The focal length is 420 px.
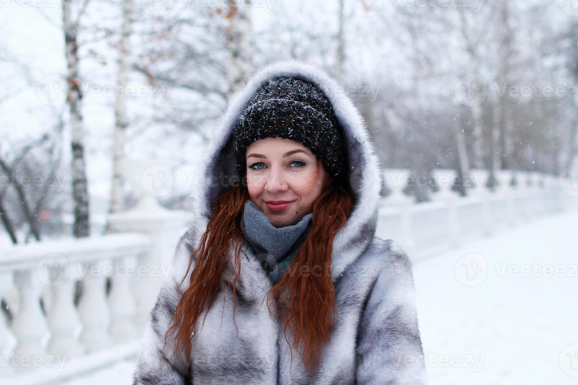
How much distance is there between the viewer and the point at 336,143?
140 cm

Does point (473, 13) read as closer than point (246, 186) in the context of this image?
No

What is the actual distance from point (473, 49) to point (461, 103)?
11.0 feet

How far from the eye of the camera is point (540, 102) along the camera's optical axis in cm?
2327

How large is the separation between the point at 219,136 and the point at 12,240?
7.57 metres

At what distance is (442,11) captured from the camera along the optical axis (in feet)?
50.2

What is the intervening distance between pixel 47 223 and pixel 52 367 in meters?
21.9

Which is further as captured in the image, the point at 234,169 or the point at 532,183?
the point at 532,183

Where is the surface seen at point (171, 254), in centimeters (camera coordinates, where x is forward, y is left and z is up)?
(422, 118, -62)

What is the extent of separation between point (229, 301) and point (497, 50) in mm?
19499

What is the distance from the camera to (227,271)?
1.40 metres

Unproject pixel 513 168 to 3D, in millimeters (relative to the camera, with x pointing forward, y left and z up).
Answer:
(23797, -12699, 1347)

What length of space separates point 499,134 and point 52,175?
60.1 feet

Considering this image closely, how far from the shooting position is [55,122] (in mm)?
9125

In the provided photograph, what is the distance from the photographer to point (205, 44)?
10336 millimetres

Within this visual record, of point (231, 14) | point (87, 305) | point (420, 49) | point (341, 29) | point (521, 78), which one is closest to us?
point (87, 305)

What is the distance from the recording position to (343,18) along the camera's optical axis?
9.99 meters

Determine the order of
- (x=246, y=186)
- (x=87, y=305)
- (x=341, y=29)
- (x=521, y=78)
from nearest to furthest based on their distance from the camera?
1. (x=246, y=186)
2. (x=87, y=305)
3. (x=341, y=29)
4. (x=521, y=78)

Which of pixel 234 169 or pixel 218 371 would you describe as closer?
pixel 218 371

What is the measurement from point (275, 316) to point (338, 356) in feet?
0.75

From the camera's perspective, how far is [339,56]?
10.1m

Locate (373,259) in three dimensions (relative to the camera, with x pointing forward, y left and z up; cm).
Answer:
(136, -27, -22)

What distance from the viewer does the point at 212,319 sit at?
1361mm
